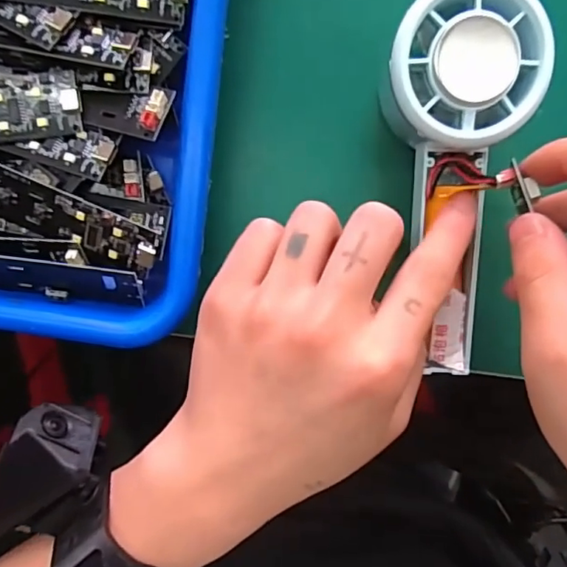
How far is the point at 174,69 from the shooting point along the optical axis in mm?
238

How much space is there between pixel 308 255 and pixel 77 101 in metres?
0.11

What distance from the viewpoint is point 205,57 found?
0.23 meters

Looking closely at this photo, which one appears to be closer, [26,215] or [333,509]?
[26,215]

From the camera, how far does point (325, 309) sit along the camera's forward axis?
0.602ft

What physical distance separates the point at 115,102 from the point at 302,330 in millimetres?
124

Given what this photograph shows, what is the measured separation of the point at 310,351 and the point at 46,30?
0.16 meters

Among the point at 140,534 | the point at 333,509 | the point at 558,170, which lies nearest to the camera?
the point at 558,170

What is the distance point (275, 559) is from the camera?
33.0 cm

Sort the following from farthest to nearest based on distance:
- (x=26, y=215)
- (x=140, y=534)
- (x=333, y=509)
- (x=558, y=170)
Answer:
(x=333, y=509) > (x=26, y=215) > (x=140, y=534) > (x=558, y=170)

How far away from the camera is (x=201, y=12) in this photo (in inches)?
8.89

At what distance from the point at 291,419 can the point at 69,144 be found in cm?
14.3

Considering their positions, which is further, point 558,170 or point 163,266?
point 163,266

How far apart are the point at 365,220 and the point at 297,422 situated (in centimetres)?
7.4

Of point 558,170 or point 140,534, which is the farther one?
point 140,534

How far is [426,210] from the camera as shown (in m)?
0.23

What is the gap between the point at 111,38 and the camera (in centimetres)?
22.4

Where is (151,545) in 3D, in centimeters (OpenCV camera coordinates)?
(-5.2, 10.6, 21.1)

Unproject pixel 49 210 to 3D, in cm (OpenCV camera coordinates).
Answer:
(-9.5, -2.9, 23.0)

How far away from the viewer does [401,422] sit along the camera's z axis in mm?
212

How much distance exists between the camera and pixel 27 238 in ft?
0.79

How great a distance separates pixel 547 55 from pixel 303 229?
0.351 feet

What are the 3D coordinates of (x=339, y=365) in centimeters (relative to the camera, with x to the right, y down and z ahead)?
(2.0, 2.8, 17.9)
